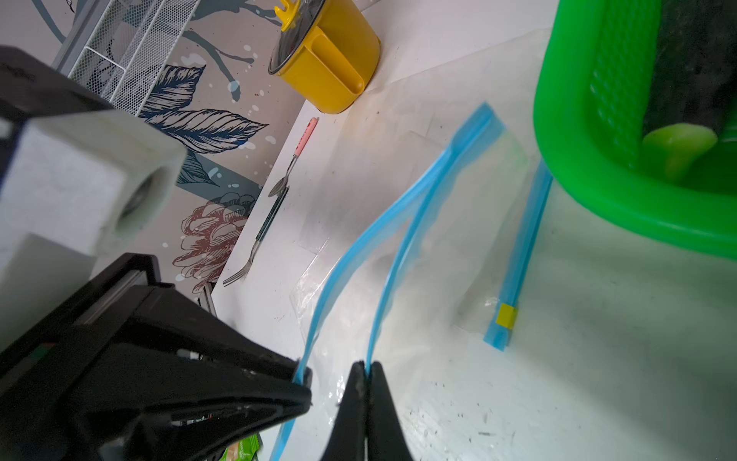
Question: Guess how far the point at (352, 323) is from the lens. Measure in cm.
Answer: Roughly 28 cm from the viewpoint.

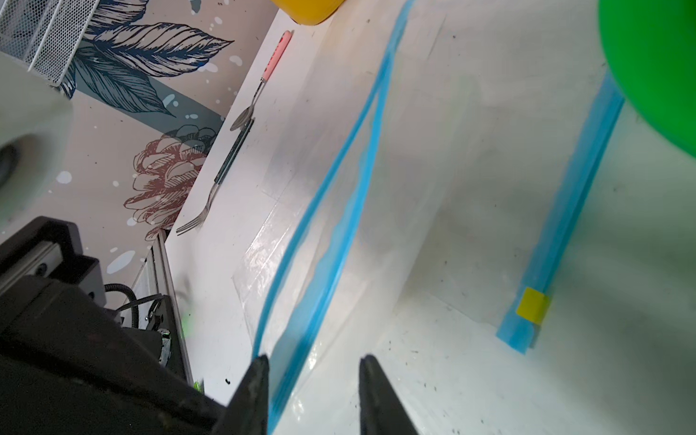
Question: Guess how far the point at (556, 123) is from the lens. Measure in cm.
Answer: Roughly 19 cm from the viewpoint.

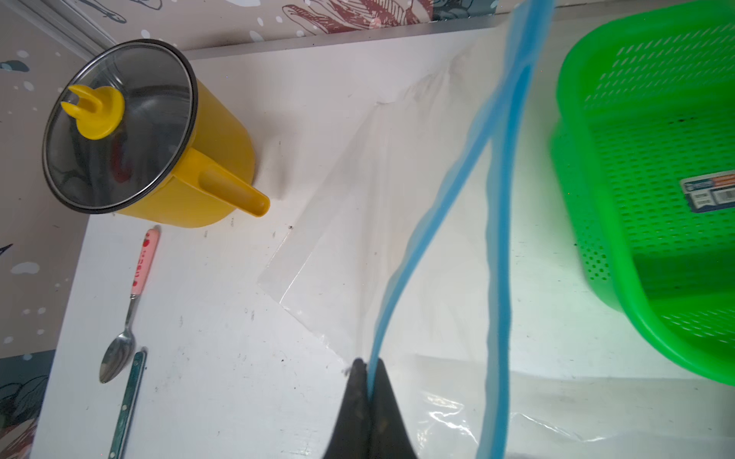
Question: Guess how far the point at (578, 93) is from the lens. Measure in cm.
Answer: Roughly 21 cm from the viewpoint.

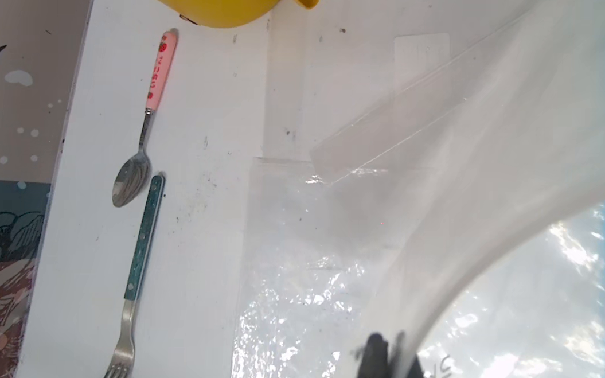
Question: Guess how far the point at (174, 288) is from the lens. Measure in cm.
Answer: Roughly 43 cm from the viewpoint.

